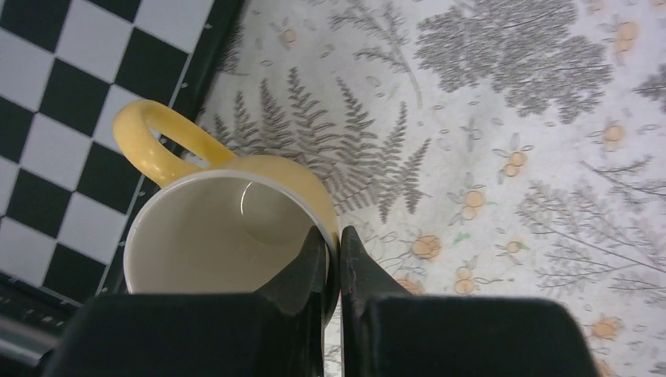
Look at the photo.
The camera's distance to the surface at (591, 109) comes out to 21 centimeters.
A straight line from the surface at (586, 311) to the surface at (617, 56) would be 17 centimeters long.
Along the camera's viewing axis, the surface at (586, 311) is 23 centimeters out.
